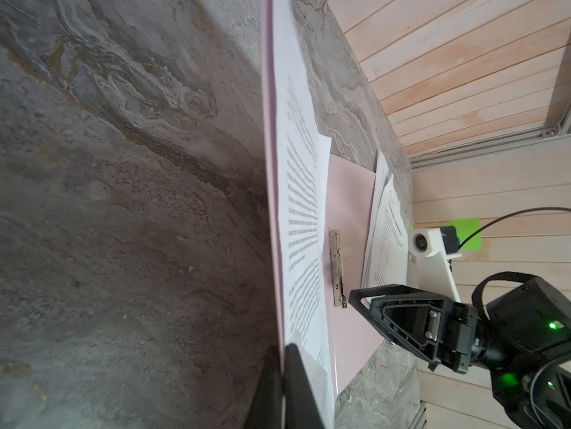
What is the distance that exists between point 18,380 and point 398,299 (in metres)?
0.280

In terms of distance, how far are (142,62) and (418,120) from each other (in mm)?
742

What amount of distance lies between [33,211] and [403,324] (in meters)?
0.319

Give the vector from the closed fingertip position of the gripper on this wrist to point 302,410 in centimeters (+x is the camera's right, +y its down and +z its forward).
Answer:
(0.7, -0.5, -3.0)

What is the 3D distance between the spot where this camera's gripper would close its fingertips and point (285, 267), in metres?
0.035

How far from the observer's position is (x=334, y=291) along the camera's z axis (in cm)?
32.4

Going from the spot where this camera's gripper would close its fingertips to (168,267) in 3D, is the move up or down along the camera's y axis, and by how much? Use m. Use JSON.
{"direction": "up", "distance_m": 0.021}

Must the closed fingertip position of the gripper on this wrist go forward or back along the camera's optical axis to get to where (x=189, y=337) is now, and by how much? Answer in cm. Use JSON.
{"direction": "forward", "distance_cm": 7.0}

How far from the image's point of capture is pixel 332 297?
0.322 meters

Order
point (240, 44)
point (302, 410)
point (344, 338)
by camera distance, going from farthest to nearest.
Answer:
point (344, 338)
point (240, 44)
point (302, 410)

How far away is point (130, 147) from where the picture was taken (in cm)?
14.6

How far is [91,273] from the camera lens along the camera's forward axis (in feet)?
0.408

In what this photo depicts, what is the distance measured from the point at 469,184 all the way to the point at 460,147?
118 millimetres

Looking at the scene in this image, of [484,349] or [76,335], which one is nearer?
[76,335]

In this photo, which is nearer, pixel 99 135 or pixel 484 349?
pixel 99 135

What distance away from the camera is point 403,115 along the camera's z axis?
0.689m

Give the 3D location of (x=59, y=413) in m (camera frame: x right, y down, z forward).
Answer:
(-0.107, 0.088, 0.109)

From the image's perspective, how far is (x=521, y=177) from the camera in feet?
2.371

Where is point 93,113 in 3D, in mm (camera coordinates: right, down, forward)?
(-106, -52, 133)

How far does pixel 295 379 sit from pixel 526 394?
1.131 ft

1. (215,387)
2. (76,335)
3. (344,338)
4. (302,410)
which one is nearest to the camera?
(302,410)

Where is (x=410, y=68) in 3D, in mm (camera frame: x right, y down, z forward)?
(280, -305, 553)

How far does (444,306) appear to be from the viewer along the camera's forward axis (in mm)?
249

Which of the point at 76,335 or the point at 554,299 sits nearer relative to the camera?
the point at 76,335

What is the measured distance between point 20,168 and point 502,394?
17.92 inches

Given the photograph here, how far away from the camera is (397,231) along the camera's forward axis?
608 mm

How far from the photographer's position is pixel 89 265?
0.124 m
